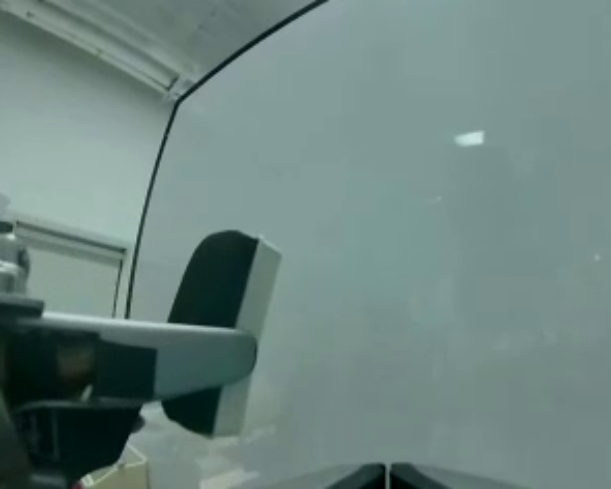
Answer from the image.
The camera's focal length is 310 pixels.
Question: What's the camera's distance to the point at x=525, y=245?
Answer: ~173 millimetres

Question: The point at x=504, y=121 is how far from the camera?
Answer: ~210 millimetres

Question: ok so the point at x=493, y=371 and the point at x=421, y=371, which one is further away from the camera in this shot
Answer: the point at x=421, y=371

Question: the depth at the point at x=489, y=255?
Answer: ~187 millimetres

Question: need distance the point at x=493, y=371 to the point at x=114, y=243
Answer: ~2231 millimetres

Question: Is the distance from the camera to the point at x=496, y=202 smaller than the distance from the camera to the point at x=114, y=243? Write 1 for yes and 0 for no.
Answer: 1

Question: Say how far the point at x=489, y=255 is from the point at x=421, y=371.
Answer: ~94 millimetres

